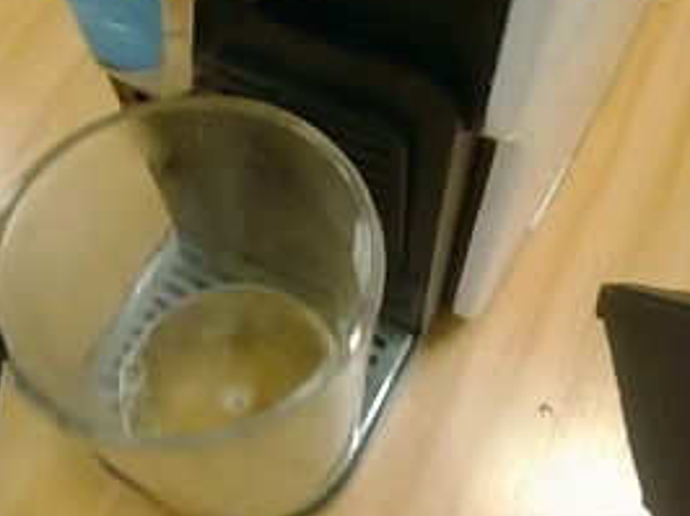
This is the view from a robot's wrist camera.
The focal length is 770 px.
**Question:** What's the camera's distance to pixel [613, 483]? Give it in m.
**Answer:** 0.226 m

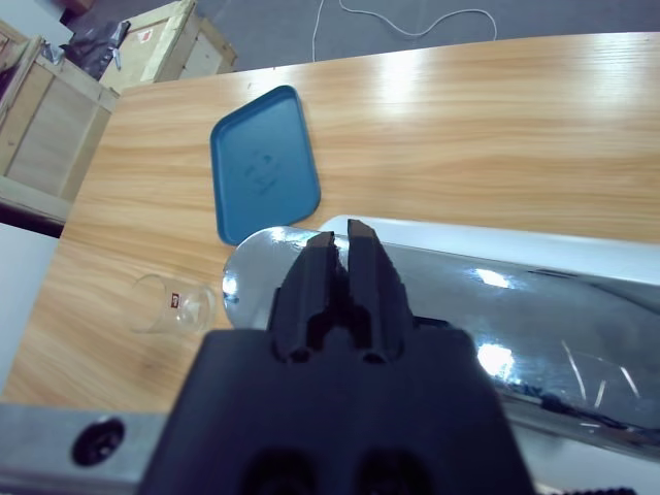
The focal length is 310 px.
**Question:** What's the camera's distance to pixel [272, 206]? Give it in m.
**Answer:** 0.419 m

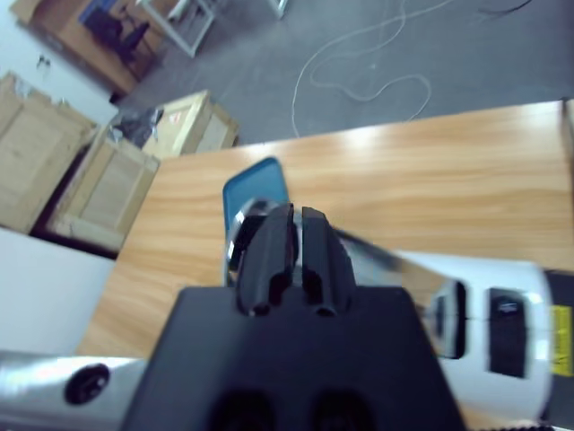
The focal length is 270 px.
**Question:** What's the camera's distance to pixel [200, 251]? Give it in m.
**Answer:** 0.633 m

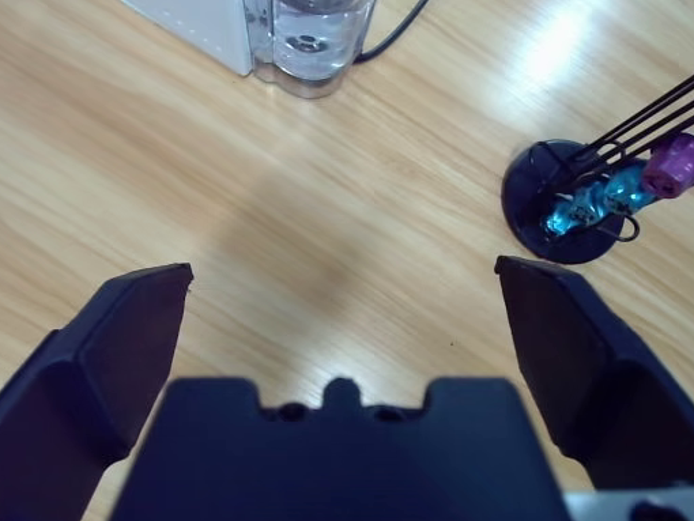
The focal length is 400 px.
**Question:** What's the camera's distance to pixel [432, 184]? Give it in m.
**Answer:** 0.348 m

